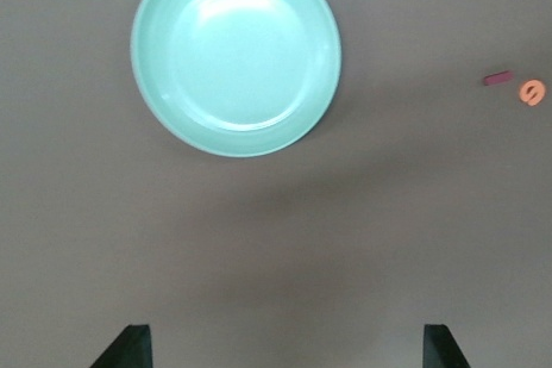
The depth of the green plate seen at (236,42) is 454 millimeters.
The left-right offset of the green plate seen at (236,42) with respect to the end effector is 71 millimeters left.
Viewed through the wrist-mounted camera, the green plate seen at (236,42) is displaced vertically from the gripper's boresight by 152 millimeters up.
